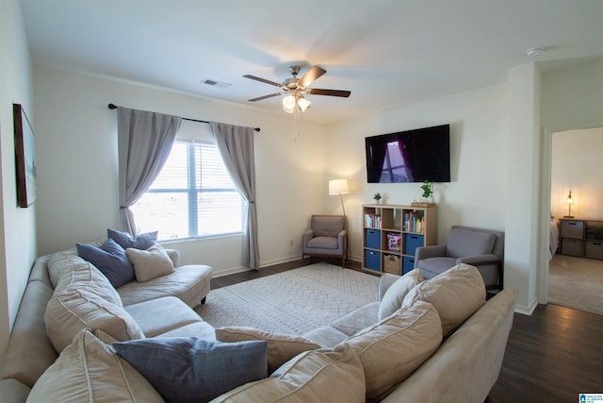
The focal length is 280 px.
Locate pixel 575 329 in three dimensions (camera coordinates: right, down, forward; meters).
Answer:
(2.62, 1.23, 2.69)

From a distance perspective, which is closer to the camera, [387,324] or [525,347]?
[387,324]

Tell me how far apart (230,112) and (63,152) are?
219cm

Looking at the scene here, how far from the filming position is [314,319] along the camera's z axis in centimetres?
294

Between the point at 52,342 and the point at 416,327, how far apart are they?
1526 millimetres

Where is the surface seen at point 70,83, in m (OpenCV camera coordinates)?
(-2.63, -1.34, 3.19)

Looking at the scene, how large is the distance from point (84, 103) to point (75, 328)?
3159 mm

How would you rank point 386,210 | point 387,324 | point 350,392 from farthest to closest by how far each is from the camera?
point 386,210
point 387,324
point 350,392

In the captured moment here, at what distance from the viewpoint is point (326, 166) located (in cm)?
581

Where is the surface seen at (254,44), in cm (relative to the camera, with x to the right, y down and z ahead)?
(-43, -143, 257)

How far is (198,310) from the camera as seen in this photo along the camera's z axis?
124 inches

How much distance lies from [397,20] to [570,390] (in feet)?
9.57

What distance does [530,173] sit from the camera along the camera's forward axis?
2.97m

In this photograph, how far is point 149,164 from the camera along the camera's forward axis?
3619mm

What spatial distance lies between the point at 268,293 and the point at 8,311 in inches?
105

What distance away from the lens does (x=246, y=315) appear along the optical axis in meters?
3.03

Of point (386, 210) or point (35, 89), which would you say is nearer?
point (35, 89)

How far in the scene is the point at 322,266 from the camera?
486cm

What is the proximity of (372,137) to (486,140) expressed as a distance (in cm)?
168

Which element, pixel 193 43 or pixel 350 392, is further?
pixel 193 43

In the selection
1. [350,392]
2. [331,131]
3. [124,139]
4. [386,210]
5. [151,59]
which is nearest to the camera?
[350,392]

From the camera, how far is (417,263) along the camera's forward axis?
3.60m

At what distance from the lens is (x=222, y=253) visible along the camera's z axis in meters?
4.45
